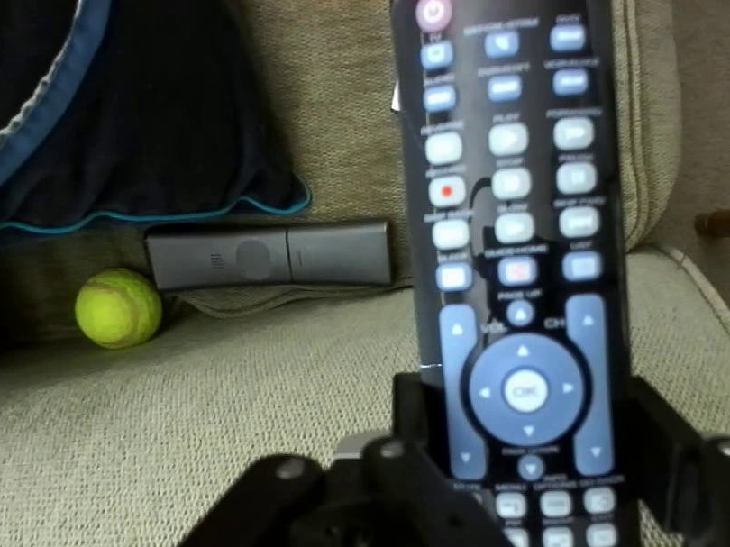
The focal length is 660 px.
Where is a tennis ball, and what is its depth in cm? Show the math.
Location: (119, 309)
Opposite edges: (79, 328), (156, 290)
Size in pixels = √((156 - 79)² + (328 - 290)²) = 86 px
Physical size ≈ 6.4 cm
Distance from the camera = focal length × physical size / size in pixels = 660 × 6.4 / 86 = 49.1 cm
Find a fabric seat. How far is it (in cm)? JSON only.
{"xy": [47, 469], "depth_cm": 34.0}
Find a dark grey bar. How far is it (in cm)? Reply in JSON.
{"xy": [267, 256], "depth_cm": 51.2}
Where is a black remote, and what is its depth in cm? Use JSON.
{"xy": [515, 226], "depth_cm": 14.9}
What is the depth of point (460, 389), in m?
0.155
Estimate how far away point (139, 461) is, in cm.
33.0
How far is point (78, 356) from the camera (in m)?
0.483
